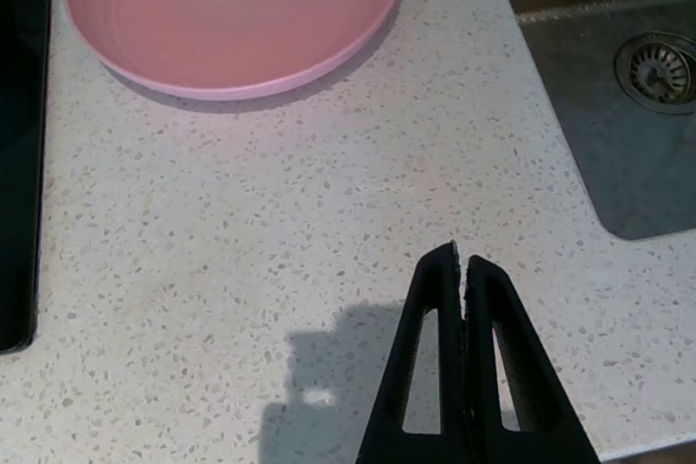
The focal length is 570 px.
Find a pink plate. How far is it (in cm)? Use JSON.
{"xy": [213, 34], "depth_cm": 34.5}
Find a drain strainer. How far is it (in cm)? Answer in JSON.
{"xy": [663, 65], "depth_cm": 65.2}
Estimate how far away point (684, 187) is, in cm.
58.5
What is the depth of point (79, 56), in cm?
33.5
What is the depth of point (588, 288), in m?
0.28
